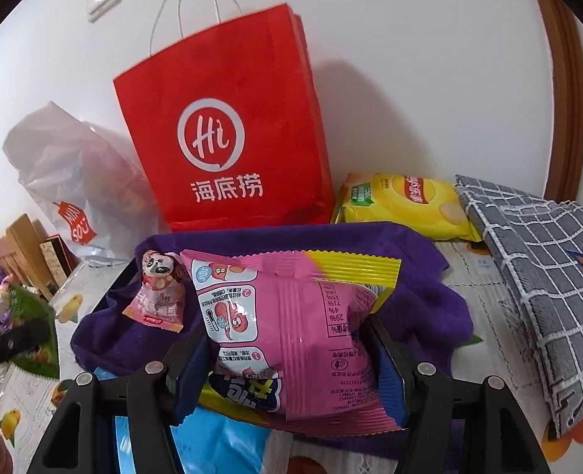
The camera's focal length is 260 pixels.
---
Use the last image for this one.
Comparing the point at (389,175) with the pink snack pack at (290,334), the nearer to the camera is the pink snack pack at (290,334).
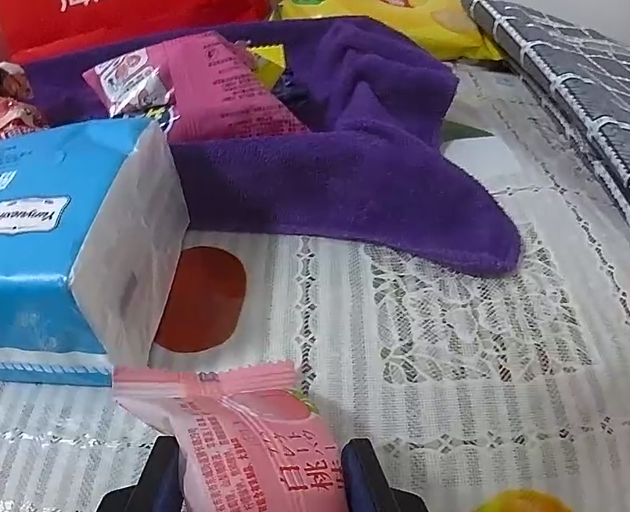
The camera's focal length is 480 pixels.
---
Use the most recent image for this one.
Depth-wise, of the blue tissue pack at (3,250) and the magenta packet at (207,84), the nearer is the blue tissue pack.
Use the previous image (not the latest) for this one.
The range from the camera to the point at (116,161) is 31 centimetres.
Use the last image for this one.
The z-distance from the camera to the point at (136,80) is 19 centimetres.
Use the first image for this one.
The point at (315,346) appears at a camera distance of 8 centimetres.
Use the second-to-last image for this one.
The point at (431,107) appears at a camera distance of 30 centimetres.
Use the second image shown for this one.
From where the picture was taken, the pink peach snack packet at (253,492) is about 9 centimetres away.
